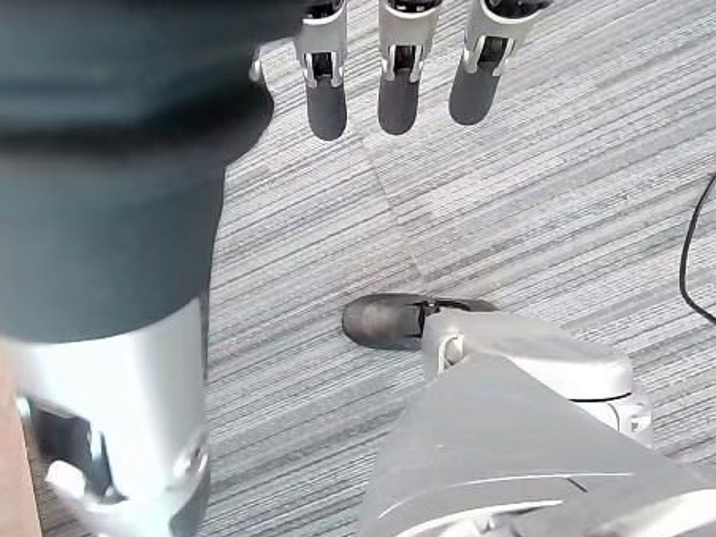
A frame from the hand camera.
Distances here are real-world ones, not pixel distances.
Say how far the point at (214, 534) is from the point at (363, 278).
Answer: Approximately 337 millimetres.
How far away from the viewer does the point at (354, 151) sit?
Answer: Approximately 621 millimetres.
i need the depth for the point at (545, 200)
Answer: Approximately 585 millimetres.
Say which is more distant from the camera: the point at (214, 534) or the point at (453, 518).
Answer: The point at (214, 534).
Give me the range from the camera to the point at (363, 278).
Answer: Approximately 588 millimetres.
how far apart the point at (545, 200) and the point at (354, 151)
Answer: Approximately 226 millimetres.
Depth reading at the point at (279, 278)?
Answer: Approximately 599 millimetres.
